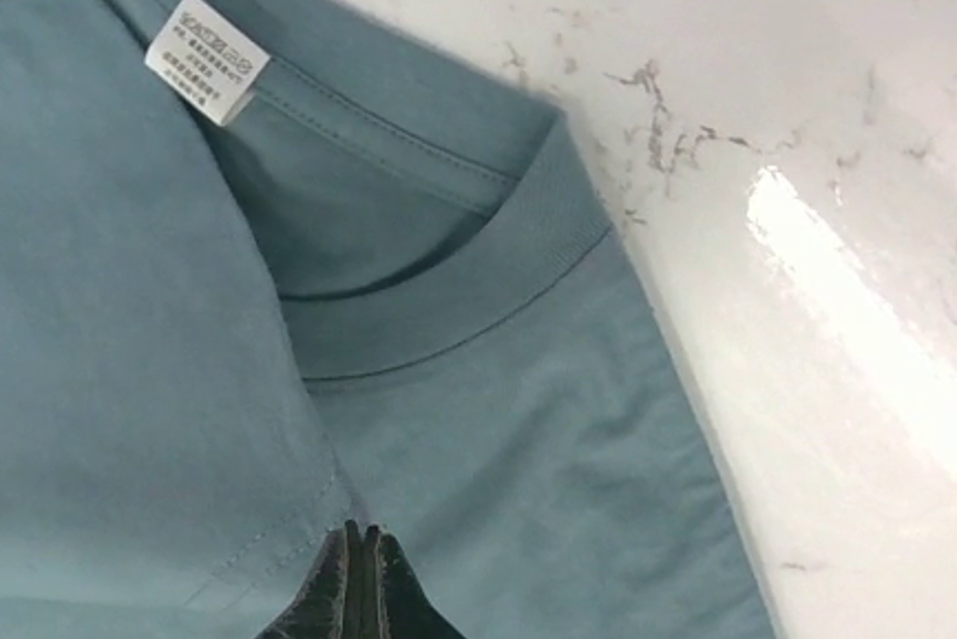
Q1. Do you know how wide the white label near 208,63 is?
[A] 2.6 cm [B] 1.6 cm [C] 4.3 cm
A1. [A]

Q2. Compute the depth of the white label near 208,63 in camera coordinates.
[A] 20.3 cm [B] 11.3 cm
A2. [A]

